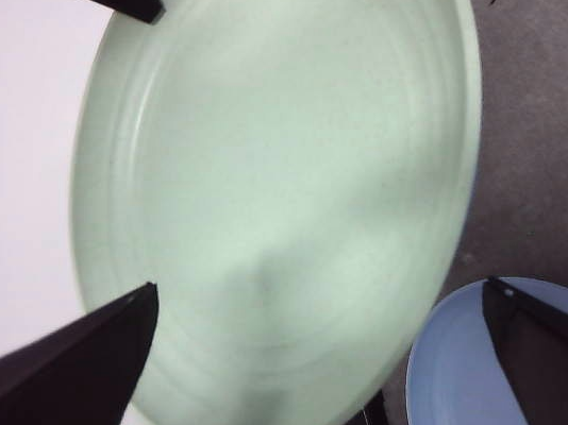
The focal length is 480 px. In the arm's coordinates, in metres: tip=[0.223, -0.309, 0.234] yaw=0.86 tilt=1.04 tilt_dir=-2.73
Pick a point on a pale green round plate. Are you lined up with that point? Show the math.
Pale green round plate: at (277, 152)
Going straight down, the gripper lands at: (385, 305)
Error right in the picture ≈ -0.060 m
Error up in the picture ≈ 0.048 m
Picture right, in the arm's axes = (cos(yaw), sin(yaw)) = (cos(0.86), sin(0.86)) = (0.652, 0.758)
Picture up, in the arm's axes = (-sin(yaw), cos(yaw)) = (-0.758, 0.652)
Move = error right · picture right + error up · picture up = -0.060 · (0.652, 0.758) + 0.048 · (-0.758, 0.652) = (-0.076, -0.014) m
Goal = tip + move = (0.223, -0.309) + (-0.076, -0.014) = (0.147, -0.323) m
Distance to move = √((-0.076)² + (-0.014)²) = 0.077 m
Lined up (within 0.02 m)? 0.077 ≥ 0.02, so no
